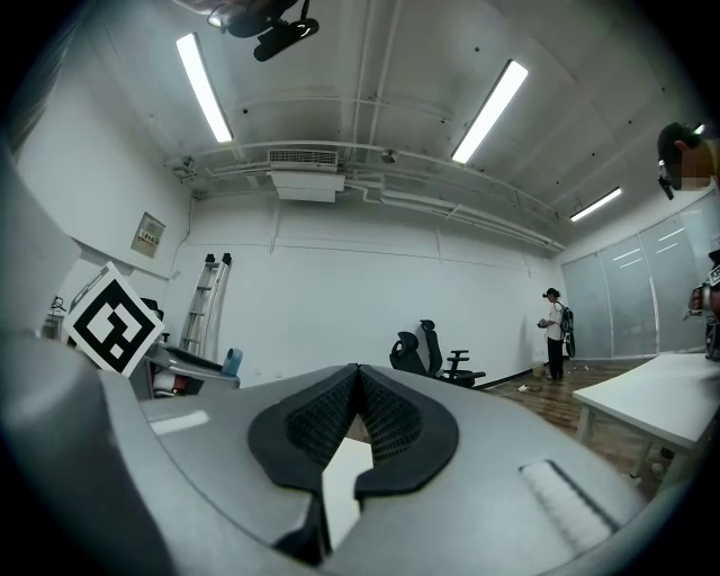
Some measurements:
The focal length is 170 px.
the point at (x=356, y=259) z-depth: 2.27 m
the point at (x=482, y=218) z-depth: 2.30 m
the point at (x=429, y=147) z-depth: 1.79 m
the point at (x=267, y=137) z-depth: 1.58 m
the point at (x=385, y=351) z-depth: 2.03 m
